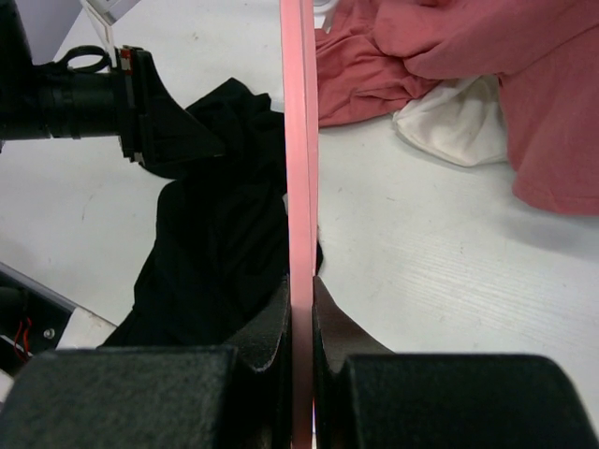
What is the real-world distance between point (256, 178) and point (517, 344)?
1.061ft

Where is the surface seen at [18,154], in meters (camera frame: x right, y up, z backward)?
(-0.515, 0.134, -0.648)

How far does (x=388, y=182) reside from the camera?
44.4 centimetres

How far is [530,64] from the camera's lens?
291mm

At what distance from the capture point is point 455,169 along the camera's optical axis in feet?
1.397

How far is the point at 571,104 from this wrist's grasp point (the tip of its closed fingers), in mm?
244

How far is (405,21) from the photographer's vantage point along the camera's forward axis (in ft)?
1.458

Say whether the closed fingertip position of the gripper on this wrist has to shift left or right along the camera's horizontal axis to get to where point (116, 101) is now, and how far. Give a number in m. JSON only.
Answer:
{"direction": "left", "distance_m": 0.160}

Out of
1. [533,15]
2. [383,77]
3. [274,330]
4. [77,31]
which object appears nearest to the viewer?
[274,330]

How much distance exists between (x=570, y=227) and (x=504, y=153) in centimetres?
10.1

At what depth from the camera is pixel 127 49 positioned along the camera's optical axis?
30.4 centimetres

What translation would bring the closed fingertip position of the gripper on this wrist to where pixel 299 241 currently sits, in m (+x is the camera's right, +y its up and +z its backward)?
(-0.001, 0.014, 0.040)

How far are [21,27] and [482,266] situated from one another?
45.4 centimetres

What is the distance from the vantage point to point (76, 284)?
53.1 centimetres

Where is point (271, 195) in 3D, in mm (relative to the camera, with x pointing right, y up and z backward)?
(-42, 42, -441)

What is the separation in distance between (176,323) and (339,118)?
307mm

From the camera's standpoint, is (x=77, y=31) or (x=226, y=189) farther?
(x=77, y=31)

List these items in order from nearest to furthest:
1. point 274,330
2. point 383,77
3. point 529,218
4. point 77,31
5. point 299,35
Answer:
point 274,330 < point 299,35 < point 529,218 < point 383,77 < point 77,31

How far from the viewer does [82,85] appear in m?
0.302

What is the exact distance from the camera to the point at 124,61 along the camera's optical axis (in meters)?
0.300

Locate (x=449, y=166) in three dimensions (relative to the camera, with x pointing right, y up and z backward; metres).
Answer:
(0.167, 0.074, -0.429)

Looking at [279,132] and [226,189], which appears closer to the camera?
[226,189]

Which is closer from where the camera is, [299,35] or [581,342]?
[299,35]

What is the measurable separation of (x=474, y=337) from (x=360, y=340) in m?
0.339

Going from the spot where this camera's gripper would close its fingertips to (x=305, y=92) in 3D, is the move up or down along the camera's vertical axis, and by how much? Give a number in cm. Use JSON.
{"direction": "up", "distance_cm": 6.0}

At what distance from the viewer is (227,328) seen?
1.256 ft

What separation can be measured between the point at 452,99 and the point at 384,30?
0.125 meters
